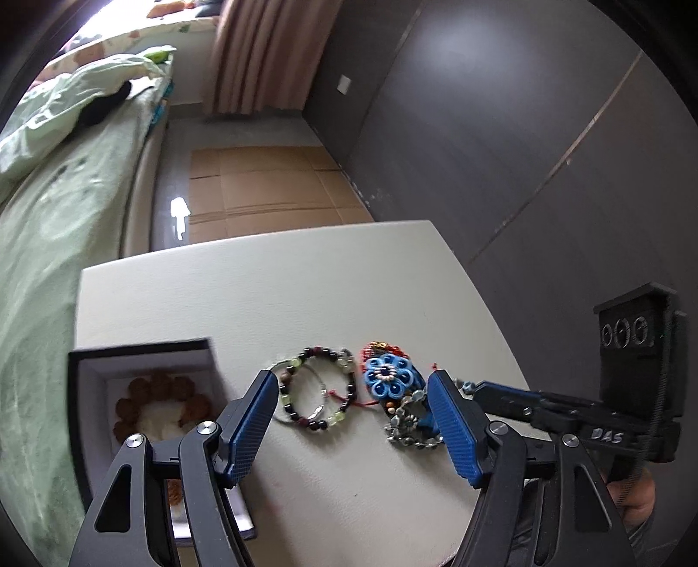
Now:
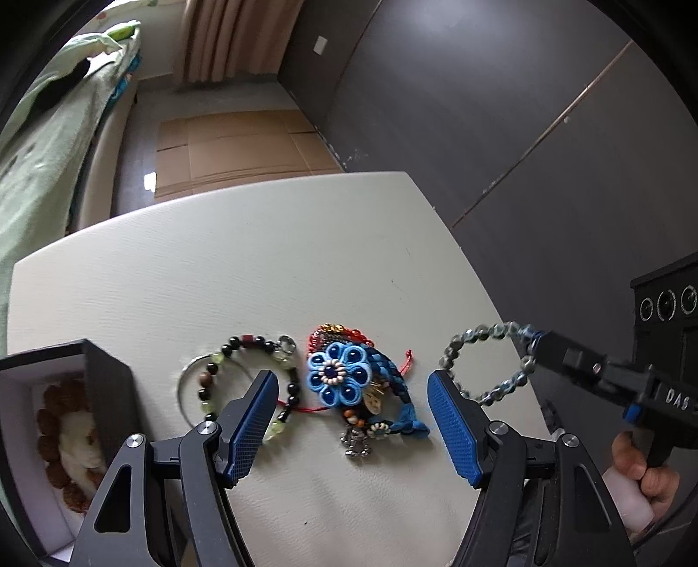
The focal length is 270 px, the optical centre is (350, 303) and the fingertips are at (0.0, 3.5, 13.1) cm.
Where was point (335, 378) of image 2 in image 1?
[387, 376]
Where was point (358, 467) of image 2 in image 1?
[398, 451]
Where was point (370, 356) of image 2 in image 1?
[410, 365]
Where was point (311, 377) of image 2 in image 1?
[367, 375]
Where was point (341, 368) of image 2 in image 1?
[393, 370]
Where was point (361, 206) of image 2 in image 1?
[394, 252]
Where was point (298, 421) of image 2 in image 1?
[354, 413]
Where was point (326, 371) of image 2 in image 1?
[381, 370]
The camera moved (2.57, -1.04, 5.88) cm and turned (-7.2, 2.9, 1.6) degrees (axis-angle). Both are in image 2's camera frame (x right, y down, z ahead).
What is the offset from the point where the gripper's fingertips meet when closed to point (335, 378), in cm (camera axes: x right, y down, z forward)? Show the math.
Match in image 1: (387, 376)
Lens distortion: small
Without the rotation = (387, 376) rotated by (7.2, -2.9, -1.6) degrees = (374, 339)
Shift in x = 374 − 335 = 39 px
Pixels from centre = 374 − 350 = 24 px
Depth = (focal length × move right − pixels from centre × move ahead) ÷ shift = (270 × 2.57 − 24 × 5.88) ÷ 39 = (693.9 − 141.12) ÷ 39 = 552.78 ÷ 39 = 14.2 cm
Right of the camera ≈ -0.8 cm
Down from the camera ≈ 4.1 cm
Offset = (right, down, depth) − fingertips = (-0.8, 4.1, 14.2) − (0.0, 3.5, 13.1) = (-0.8, 0.6, 1.1) cm
Between the fingers? maybe
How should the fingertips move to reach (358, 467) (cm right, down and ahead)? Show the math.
Match in image 1: (398, 451)
Lens distortion: large, but it mostly cancels out here
Without the rotation = (398, 451) rotated by (7.2, -2.9, -1.6) degrees = (385, 407)
Shift in y = 407 − 467 = -60 px
Pixels from centre = 407 − 303 = 104 px
Depth = (focal length × move down − pixels from centre × move ahead) ÷ shift = (270 × (-1.04) − 104 × 5.88) ÷ (-60) = (-280.8 − 611.52) ÷ (-60) = -892.32 ÷ (-60) = 14.9 cm
Right of the camera ≈ 0.5 cm
Down from the camera ≈ 10.5 cm
Offset = (right, down, depth) − fingertips = (0.5, 10.5, 14.9) − (0.0, 3.5, 13.1) = (0.5, 7.0, 1.8) cm
Between the fingers? no
